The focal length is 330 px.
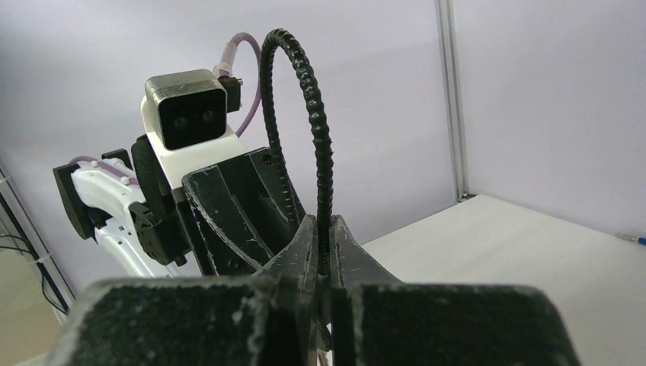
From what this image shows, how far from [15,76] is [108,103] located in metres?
0.14

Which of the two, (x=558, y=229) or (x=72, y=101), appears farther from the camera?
(x=558, y=229)

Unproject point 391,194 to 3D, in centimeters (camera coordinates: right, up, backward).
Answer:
(18.9, -3.3, -93.9)

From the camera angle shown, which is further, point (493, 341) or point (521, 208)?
point (521, 208)

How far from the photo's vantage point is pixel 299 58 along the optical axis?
0.11 metres

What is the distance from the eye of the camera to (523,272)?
61.1 centimetres

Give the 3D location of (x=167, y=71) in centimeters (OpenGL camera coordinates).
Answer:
(-31.9, 22.7, -65.9)

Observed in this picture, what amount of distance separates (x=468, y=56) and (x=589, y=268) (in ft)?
1.83

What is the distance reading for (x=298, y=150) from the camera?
2.641ft

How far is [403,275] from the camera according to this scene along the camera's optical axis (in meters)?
0.68

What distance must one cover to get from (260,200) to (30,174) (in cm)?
65.8

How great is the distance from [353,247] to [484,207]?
880 millimetres

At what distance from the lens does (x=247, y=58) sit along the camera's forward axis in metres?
0.71

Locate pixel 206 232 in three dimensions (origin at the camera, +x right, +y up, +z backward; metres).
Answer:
(-0.070, -0.029, -0.194)

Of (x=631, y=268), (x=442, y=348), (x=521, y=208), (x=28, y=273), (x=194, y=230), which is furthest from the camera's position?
(x=521, y=208)

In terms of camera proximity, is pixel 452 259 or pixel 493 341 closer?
pixel 493 341

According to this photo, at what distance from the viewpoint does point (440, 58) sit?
35.35 inches

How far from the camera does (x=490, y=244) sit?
716mm

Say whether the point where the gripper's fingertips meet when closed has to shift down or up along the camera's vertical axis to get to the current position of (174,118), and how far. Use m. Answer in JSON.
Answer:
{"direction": "up", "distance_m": 0.056}

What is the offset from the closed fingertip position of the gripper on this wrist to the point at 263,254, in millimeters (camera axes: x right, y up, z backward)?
(-33, -21, -30)

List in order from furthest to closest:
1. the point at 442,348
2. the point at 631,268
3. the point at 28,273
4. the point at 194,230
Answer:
the point at 28,273
the point at 631,268
the point at 194,230
the point at 442,348

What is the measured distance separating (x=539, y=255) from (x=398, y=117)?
0.46 m

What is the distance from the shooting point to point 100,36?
0.61m

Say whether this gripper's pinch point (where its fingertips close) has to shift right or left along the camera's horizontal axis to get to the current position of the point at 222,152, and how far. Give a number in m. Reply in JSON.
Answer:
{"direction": "left", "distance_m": 0.069}

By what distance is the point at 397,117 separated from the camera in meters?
0.89

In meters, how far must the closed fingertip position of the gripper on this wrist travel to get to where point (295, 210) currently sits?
0.05

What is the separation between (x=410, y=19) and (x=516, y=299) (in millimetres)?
935
